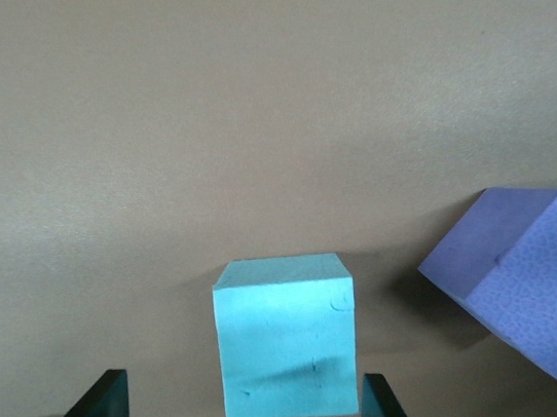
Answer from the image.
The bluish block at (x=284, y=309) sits 164 millimetres from the camera.
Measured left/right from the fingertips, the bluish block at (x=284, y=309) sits 16 millimetres right.
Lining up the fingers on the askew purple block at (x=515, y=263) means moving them 107 millimetres right and 55 millimetres up.
